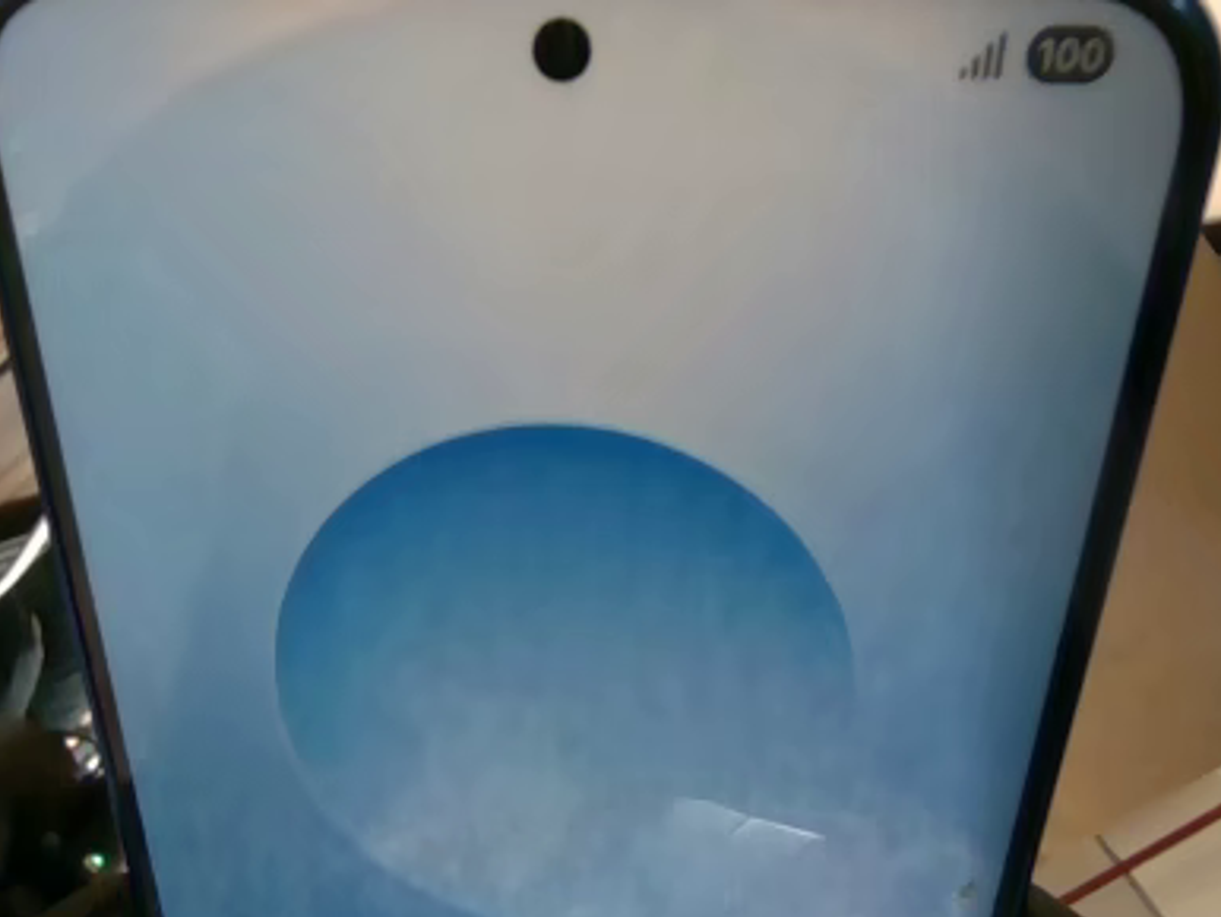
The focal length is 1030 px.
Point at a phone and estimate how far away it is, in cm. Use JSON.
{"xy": [589, 327], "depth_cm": 6.7}
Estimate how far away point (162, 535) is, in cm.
7.4
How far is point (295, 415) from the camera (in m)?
0.070
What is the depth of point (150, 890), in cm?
8.7
